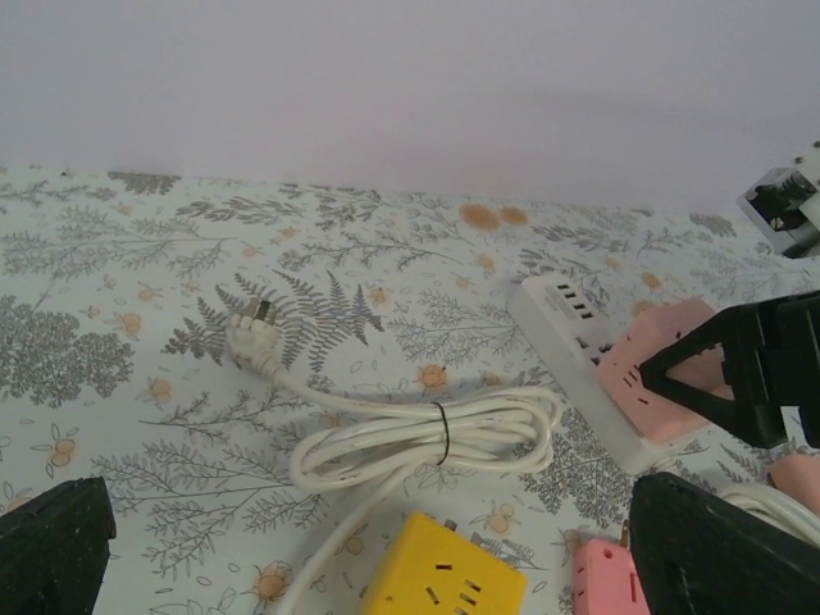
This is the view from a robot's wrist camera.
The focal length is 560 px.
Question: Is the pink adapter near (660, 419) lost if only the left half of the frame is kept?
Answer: Yes.

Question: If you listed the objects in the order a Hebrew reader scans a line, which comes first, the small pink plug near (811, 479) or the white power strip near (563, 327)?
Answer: The small pink plug.

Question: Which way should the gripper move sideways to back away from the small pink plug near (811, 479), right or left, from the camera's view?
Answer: Left.

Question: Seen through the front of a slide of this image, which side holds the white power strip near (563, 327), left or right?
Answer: Right.

